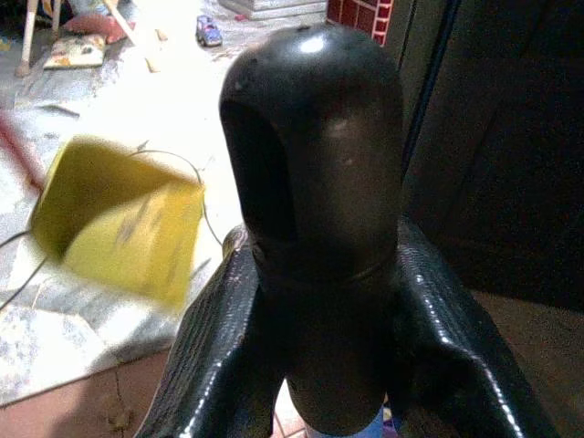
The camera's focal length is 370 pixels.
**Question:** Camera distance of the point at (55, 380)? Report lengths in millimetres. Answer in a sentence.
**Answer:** It's 818 millimeters away.

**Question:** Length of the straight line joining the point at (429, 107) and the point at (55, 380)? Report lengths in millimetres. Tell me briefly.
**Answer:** 983 millimeters or so.

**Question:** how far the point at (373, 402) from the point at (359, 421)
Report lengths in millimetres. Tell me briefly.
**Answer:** 6 millimeters

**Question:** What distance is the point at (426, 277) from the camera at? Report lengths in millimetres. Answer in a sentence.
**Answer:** It's roughly 64 millimeters from the lens.

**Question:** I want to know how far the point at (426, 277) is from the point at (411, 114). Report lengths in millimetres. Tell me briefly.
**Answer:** Around 736 millimeters.

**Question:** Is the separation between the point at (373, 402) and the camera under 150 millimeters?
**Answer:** yes

